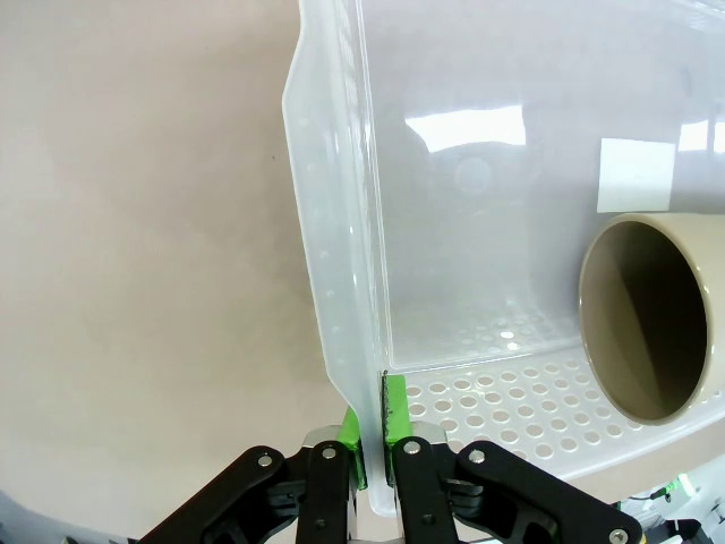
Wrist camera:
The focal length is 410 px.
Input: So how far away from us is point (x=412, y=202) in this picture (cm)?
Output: About 16.6 centimetres
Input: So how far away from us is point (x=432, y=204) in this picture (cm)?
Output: About 16.7 centimetres
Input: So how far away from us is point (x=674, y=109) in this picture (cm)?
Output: About 14.6 centimetres
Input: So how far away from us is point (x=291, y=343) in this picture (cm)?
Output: About 19.6 centimetres
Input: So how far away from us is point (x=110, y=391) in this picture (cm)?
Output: About 20.8 centimetres
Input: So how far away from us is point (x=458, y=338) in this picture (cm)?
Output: About 19.6 centimetres
